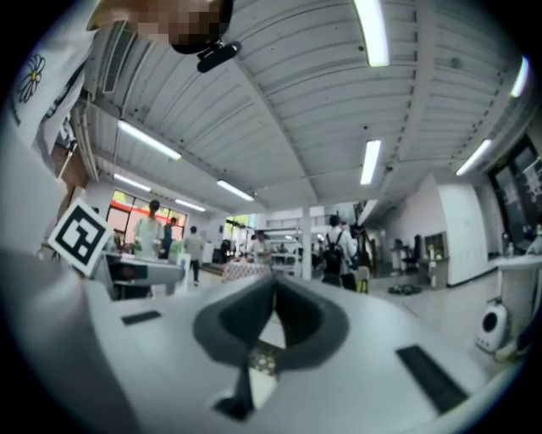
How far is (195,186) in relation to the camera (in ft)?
12.120

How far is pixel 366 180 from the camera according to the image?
225.0 centimetres

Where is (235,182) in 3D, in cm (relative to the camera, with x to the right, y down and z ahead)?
(-113.0, -85.6, 350.6)

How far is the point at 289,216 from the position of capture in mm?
5789

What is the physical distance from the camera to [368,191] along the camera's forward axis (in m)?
3.468

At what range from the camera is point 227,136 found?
6.524ft

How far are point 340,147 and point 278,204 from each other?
3191 mm

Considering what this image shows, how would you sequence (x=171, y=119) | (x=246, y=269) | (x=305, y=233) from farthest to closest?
(x=305, y=233) > (x=246, y=269) > (x=171, y=119)

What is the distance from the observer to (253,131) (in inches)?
74.88

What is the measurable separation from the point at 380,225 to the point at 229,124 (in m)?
6.793

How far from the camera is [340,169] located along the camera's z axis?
2657 millimetres

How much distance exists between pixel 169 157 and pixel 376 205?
6.378 m

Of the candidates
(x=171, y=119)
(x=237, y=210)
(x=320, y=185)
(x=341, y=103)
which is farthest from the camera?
(x=237, y=210)

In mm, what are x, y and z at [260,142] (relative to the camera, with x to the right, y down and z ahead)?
(-255, -1265, 2135)

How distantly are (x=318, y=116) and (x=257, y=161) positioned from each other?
1527mm

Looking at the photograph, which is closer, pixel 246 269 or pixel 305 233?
pixel 246 269

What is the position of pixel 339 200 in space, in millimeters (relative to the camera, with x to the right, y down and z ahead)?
(2114, -394, 3894)

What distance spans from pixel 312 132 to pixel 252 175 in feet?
5.976

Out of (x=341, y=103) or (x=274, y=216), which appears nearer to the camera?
(x=341, y=103)

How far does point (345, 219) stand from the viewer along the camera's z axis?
246.66 inches

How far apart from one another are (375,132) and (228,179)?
3.443 metres

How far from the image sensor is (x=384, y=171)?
1.957m

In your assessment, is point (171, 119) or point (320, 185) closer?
point (171, 119)
